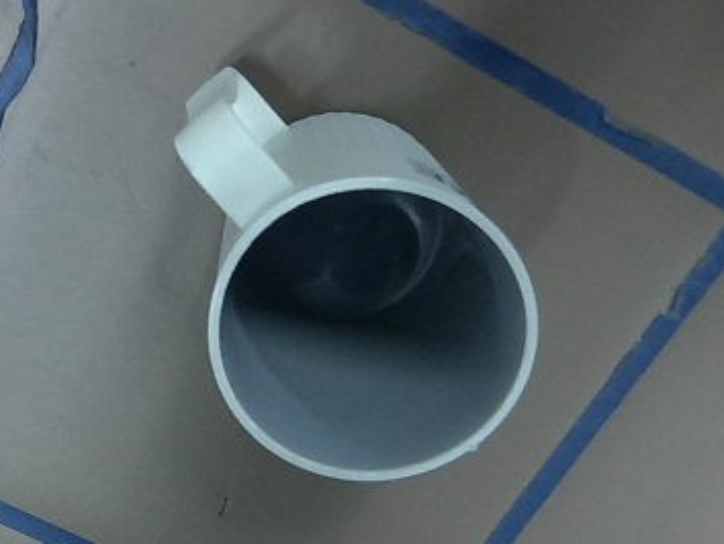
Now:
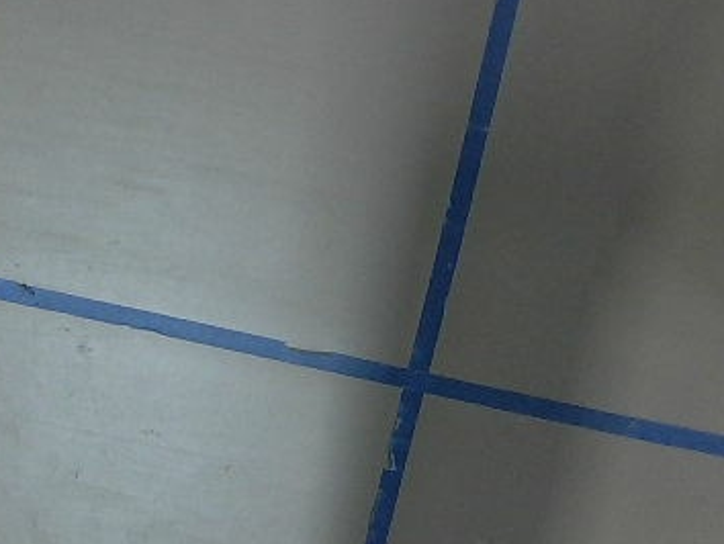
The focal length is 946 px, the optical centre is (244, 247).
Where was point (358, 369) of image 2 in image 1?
[682, 175]
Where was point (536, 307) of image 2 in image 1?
out of view
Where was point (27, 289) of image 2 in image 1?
out of view
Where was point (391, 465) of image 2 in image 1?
[664, 311]
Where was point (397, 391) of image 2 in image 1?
[716, 219]
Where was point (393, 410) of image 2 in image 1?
[700, 241]
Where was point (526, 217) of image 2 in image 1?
out of view
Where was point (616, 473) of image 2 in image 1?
out of view
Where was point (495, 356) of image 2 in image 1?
out of view
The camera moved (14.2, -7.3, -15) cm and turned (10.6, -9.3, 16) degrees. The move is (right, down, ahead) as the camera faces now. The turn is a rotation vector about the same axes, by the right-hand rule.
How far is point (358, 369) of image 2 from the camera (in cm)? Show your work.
Match in image 1: (682, 175)
Lens distortion: small
Corrected for the turn = (682, 175) rotated by (-10.6, 9.3, -16) degrees = (862, 199)
Disparity in x = 862 − 358 = 504 px
Pixels from centre = 862 − 244 = 618 px
Depth = (focal length × move right − pixels from centre × move ahead) / disparity = (946 × 14.2 − 618 × (-15)) / 504 = (13433.2 − (-9270)) / 504 = 22703.2 / 504 = 45.0 cm
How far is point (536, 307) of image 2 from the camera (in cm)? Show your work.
Match in image 1: out of view, so can't triangulate
Depth by eye ≈ 43.7 cm
